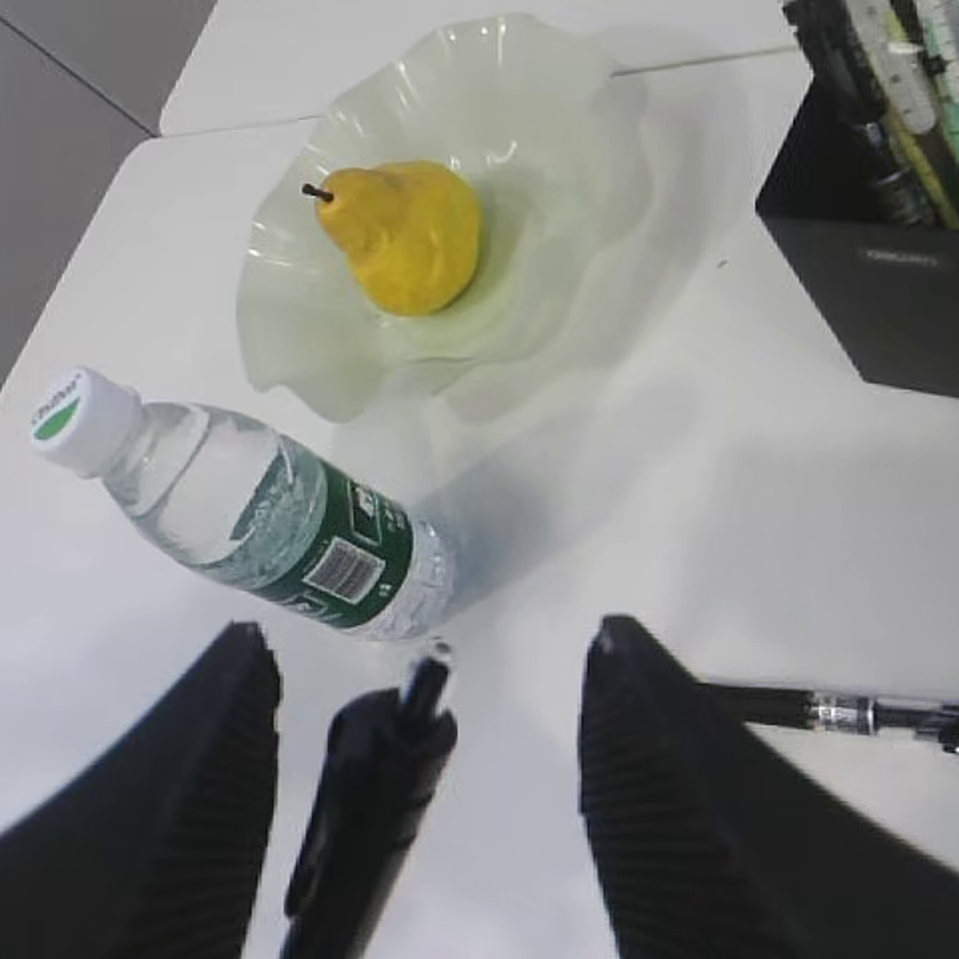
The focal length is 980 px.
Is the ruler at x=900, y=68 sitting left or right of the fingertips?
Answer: right
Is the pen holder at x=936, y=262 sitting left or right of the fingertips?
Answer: right
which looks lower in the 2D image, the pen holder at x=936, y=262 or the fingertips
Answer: the fingertips
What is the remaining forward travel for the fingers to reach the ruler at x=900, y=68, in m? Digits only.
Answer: 0.188
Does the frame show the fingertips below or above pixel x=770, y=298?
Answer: below
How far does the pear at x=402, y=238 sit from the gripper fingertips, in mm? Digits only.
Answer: 349
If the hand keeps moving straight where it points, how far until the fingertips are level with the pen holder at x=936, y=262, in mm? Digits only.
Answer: 142
